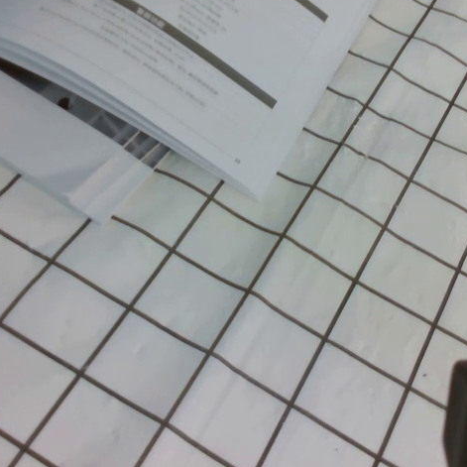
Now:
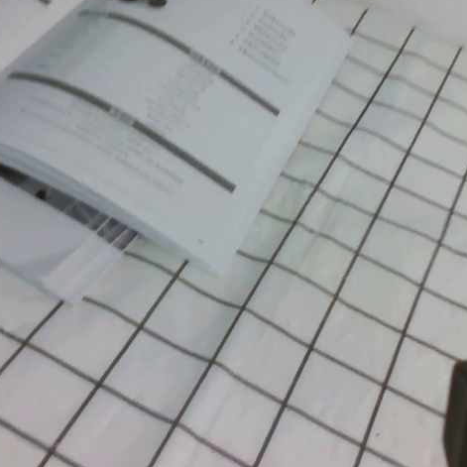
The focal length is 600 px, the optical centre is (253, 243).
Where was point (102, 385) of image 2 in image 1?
[133, 308]
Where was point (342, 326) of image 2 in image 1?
[390, 259]
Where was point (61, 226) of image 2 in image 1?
[88, 138]
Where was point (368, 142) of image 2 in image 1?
[426, 54]
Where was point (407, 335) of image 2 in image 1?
[461, 272]
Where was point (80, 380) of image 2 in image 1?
[110, 302]
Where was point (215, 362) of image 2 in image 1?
[252, 292]
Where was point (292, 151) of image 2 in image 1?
[341, 62]
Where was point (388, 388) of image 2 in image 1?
[438, 327]
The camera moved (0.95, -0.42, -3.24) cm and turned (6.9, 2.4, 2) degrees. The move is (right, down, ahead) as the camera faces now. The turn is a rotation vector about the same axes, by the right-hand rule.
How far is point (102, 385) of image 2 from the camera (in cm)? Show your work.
In image 1: (133, 308)
Lens distortion: small
Corrected for the turn = (133, 308) rotated by (-6.9, -2.4, -2) degrees = (107, 388)
Parallax in x = 107 - 102 = 5 px, too small to triangulate
Estimated depth ~ 33.6 cm
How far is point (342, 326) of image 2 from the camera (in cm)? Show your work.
In image 1: (390, 259)
Lens distortion: small
Corrected for the turn = (390, 259) rotated by (-6.9, -2.4, -2) degrees = (367, 327)
Parallax in x = 367 - 342 = 25 px
Pixels from centre = 367 - 253 = 114 px
Depth = (focal length * move right - pixels from centre * move ahead) / parallax = (600 * 0.95 - 114 * (-3.24)) / 25 = (570 - (-369.36)) / 25 = 939.36 / 25 = 37.6 cm
